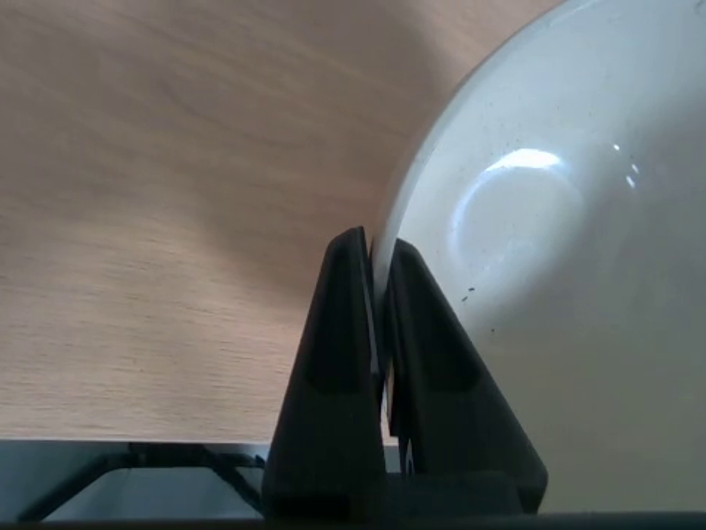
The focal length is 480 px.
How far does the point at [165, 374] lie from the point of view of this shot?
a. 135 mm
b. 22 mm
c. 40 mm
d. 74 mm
a
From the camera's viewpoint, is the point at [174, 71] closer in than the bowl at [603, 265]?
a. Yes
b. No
a
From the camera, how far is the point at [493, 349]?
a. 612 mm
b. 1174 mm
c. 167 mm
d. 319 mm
c
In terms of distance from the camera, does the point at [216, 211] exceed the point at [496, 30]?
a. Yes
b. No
b
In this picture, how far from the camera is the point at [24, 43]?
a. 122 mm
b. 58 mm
a
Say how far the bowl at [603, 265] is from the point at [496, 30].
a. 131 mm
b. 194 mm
a
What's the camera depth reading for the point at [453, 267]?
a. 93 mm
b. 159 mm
b
